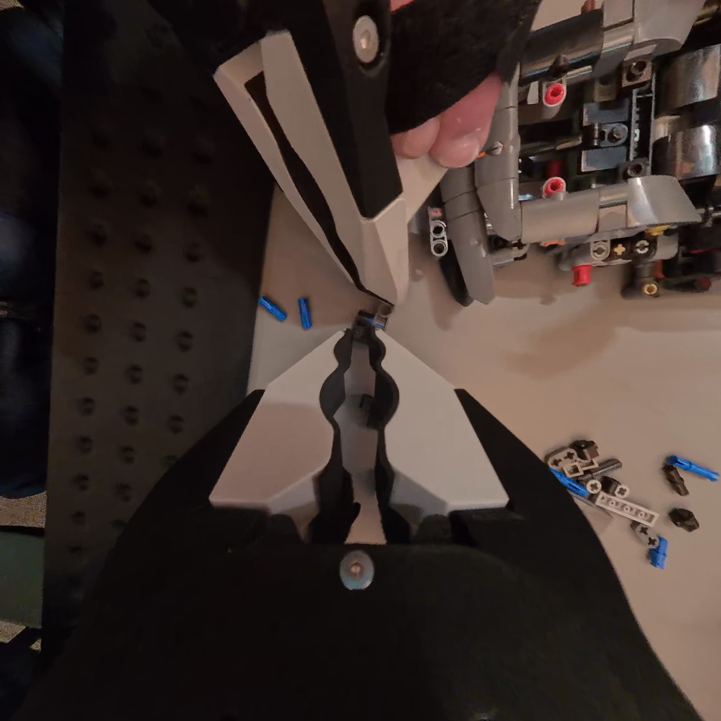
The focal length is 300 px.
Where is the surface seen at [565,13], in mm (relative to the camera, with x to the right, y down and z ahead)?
(94, -159, 138)

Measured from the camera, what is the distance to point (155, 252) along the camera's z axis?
14.4 cm

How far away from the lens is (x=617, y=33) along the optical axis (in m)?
0.098

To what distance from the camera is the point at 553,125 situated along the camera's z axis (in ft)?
0.431

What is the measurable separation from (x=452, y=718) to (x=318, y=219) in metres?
0.128

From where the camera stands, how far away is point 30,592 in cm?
29.0

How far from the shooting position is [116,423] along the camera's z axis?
156 millimetres

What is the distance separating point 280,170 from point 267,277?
0.062 m

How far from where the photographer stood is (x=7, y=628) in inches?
28.42

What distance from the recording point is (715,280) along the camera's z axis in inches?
4.55

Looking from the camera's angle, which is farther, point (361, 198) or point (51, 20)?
point (51, 20)

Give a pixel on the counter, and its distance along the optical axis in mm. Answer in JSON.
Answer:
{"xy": [546, 370], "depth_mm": 159}

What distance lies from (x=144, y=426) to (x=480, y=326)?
0.182m

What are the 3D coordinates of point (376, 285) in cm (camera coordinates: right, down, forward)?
(0.7, -3.1, 12.6)

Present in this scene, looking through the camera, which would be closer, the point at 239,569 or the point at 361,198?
the point at 239,569

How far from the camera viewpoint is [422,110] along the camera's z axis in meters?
0.074

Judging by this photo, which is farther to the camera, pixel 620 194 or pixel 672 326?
pixel 672 326

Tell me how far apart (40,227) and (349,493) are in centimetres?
20.9
